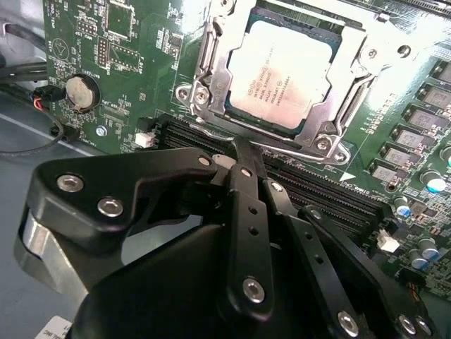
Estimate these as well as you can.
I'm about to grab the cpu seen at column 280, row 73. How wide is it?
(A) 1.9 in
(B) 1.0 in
A
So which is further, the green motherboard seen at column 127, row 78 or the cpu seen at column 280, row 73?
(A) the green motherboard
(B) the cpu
A
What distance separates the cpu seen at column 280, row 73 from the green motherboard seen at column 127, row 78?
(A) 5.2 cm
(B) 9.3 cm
B
